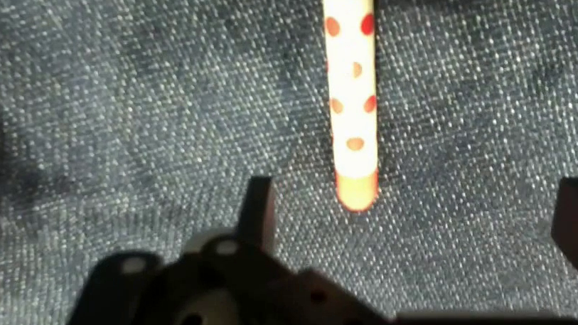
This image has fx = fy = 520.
Depth comparison of the spot at column 180, row 190 and the spot at column 531, row 114: the farther is the spot at column 180, row 190.
Measured point to point, the spot at column 306, row 134 and the spot at column 180, row 190 are 67 millimetres apart.
The camera's distance to the spot at column 306, row 134 comes out to 220 millimetres.
The camera's distance to the spot at column 295, row 65 comes out to 202 millimetres.
From the spot at column 134, row 3 to the spot at column 396, row 92 it is 106 millimetres.
From the spot at column 531, row 114 to the spot at column 513, row 144 it is 15 millimetres.
